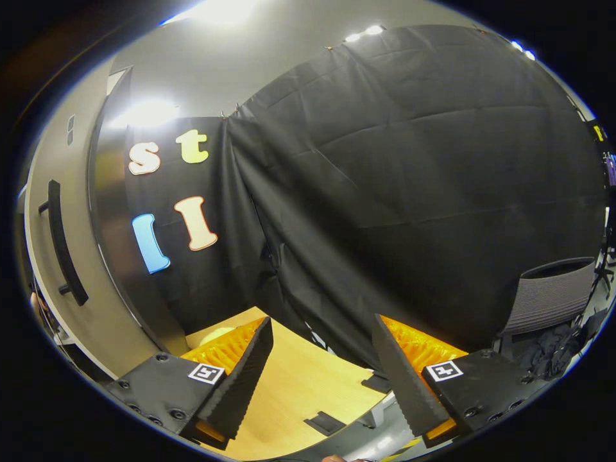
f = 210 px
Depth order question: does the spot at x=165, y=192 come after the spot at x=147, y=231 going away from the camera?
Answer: Yes
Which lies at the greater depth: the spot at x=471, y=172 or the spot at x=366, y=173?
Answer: The spot at x=366, y=173
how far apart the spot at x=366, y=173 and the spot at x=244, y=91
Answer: 121.2 centimeters
